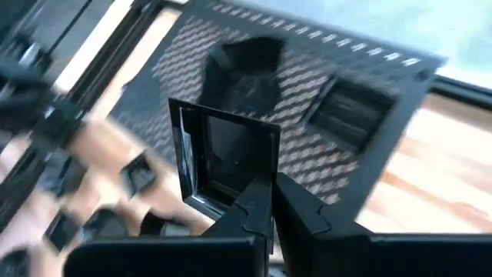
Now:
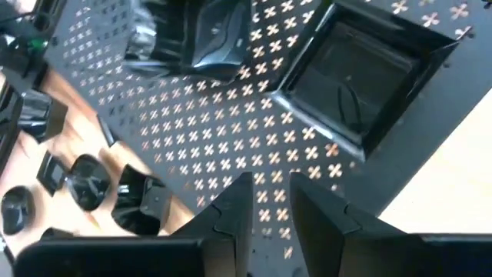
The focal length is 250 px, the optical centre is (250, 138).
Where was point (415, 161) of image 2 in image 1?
[386, 158]
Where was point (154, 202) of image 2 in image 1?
hidden
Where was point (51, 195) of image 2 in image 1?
[56, 253]
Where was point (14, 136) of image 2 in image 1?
[25, 197]
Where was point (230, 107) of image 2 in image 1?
hidden
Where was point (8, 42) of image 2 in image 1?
[47, 115]
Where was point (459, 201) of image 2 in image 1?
[427, 214]
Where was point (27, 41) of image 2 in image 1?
[63, 113]
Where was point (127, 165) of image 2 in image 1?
[148, 212]
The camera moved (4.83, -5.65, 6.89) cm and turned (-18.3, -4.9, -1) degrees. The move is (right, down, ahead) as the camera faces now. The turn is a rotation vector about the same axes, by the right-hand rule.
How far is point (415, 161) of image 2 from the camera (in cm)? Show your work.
Same point in image 1: (386, 158)
Lens distortion: small
Without the rotation = (386, 158) rotated by (18.3, 4.9, 1) degrees = (420, 79)
Parallax in y = 79 - 161 = -82 px
Pixels from centre = 79 - 138 = -59 px
Depth = (focal length * move down - pixels from centre * move ahead) / parallax = (250 * (-5.65) - (-59) * 6.89) / (-82) = (-1412.5 - (-406.51)) / (-82) = -1005.99 / (-82) = 12.3 cm
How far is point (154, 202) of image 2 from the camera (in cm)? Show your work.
Same point in image 1: hidden, so can't triangulate
Depth by eye ≈ 35.0 cm
